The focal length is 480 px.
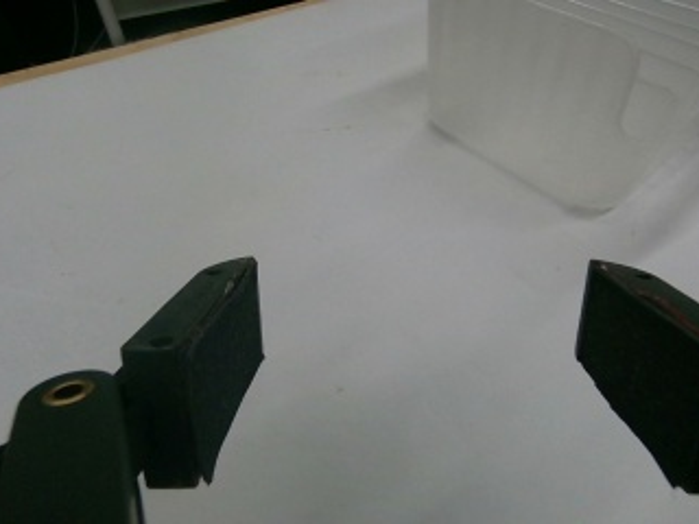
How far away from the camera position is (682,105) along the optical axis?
0.681 feet

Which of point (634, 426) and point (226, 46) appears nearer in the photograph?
point (634, 426)

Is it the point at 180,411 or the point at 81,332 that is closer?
the point at 180,411

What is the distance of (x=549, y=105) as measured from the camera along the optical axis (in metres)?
0.215

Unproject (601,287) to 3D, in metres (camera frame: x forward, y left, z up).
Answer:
(0.090, -0.049, -0.005)

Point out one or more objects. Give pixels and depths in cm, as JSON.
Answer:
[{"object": "ribbed translucent plastic tray", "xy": [566, 88], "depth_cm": 20.3}, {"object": "white-covered worktop", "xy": [239, 164], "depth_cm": 27.4}]

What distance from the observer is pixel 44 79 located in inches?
13.60

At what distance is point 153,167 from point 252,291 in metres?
0.211

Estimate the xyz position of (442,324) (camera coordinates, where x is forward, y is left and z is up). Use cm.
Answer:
(20.0, -4.0, -2.6)

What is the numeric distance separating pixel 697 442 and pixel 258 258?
18.7cm

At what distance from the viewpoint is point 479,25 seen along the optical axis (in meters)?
0.221

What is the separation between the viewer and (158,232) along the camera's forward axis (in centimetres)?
24.1

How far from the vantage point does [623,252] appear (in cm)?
22.5

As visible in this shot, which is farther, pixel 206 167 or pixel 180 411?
pixel 206 167

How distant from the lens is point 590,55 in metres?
0.187

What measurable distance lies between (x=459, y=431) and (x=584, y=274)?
0.101 m

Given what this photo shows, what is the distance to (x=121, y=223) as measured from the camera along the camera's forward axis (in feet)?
0.806

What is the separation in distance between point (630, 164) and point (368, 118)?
15.6cm
